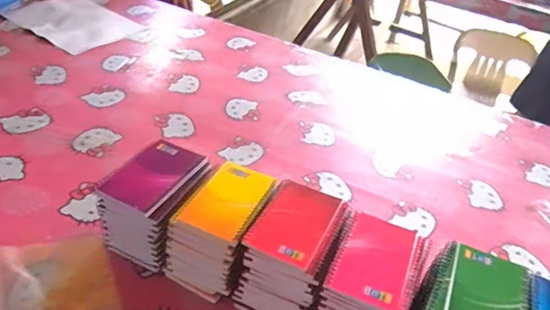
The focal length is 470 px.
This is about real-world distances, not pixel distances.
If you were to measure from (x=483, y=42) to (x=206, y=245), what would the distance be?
225.5 centimetres

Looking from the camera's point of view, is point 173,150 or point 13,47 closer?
point 173,150

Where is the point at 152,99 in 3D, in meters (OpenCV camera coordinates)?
(-0.249, -0.112, 0.966)

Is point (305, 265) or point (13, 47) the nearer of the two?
point (305, 265)

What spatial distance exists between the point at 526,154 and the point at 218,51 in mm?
733

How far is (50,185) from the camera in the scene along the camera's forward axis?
2.453 feet

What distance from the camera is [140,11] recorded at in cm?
129.9

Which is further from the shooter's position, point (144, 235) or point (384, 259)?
point (144, 235)

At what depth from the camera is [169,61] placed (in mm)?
1105

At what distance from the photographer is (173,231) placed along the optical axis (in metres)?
0.58

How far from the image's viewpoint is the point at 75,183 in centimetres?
75.4

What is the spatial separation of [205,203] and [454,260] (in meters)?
0.30

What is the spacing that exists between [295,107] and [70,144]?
446 mm

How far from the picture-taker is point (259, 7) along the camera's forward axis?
2450 mm

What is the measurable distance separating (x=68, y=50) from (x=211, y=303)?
0.76 m

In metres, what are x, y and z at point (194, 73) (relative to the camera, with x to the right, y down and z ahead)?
(-0.183, -0.186, 1.080)

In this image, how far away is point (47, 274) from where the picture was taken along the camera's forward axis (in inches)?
24.15

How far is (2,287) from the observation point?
58.7cm

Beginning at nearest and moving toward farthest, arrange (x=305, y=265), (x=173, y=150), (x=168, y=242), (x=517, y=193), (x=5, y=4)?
(x=305, y=265) → (x=168, y=242) → (x=173, y=150) → (x=517, y=193) → (x=5, y=4)

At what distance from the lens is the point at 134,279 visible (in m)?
0.64

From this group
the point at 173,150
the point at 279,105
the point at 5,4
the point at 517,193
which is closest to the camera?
the point at 173,150

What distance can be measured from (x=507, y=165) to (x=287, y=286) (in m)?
0.59

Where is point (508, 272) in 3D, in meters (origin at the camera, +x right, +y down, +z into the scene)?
(0.270, 0.136, 0.550)
